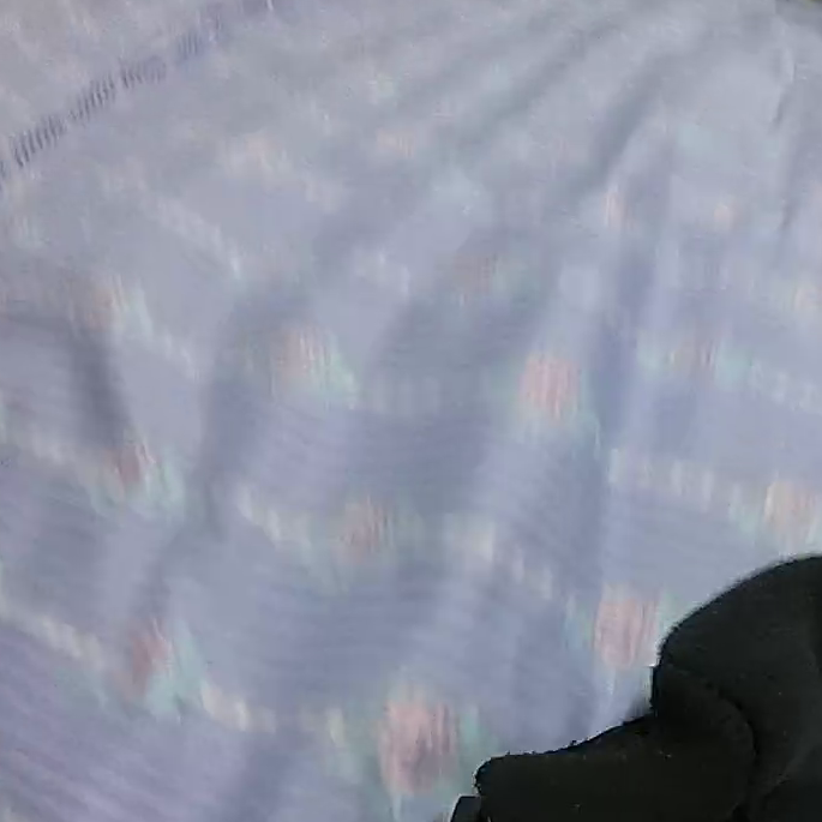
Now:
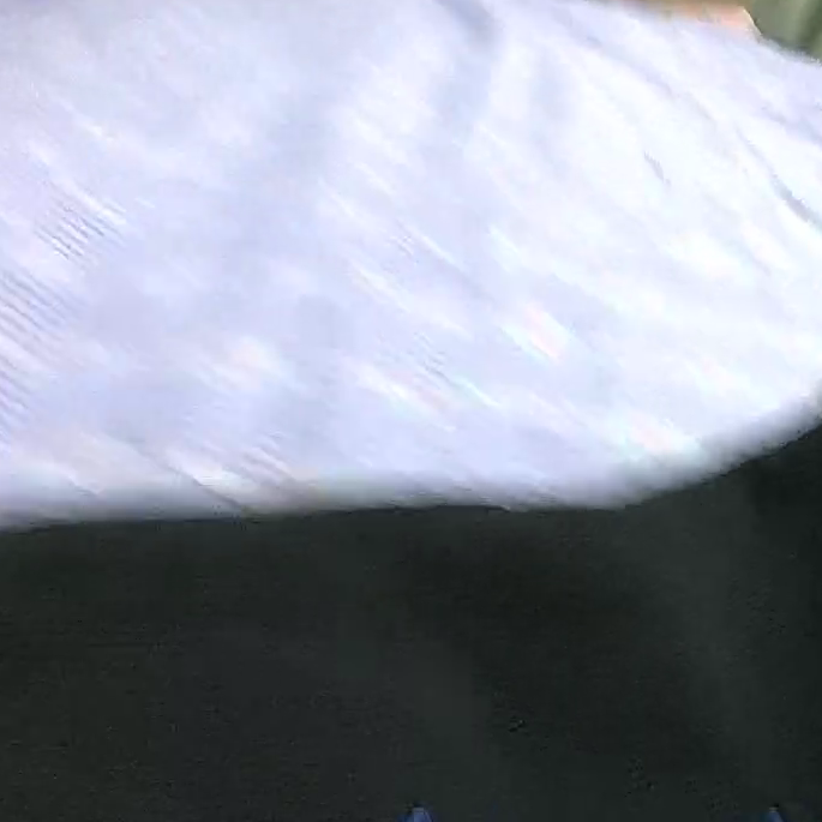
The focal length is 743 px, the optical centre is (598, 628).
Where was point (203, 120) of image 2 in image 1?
[716, 105]
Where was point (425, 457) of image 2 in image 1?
out of view
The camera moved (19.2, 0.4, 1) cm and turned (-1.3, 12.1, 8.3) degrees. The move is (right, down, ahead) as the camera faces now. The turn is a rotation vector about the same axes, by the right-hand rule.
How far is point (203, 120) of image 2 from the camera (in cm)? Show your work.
Match in image 1: (716, 105)
Lens distortion: too large to triangulate
Depth by eye ≈ 32.2 cm
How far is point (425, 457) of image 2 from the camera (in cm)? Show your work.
Match in image 1: out of view, so can't triangulate
Depth by eye ≈ 24.5 cm
